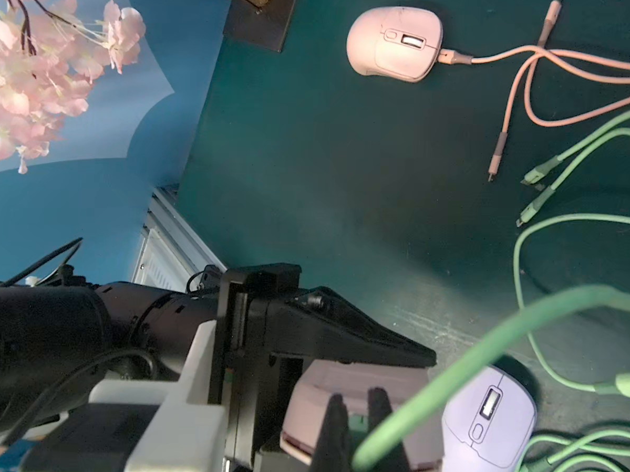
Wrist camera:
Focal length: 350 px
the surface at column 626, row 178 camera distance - 8.8 inches
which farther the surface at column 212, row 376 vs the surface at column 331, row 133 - the surface at column 331, row 133
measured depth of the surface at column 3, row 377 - 6.3 inches
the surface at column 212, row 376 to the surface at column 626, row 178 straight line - 11.1 inches
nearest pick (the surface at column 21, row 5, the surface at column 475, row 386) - the surface at column 475, row 386
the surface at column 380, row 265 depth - 13.9 inches
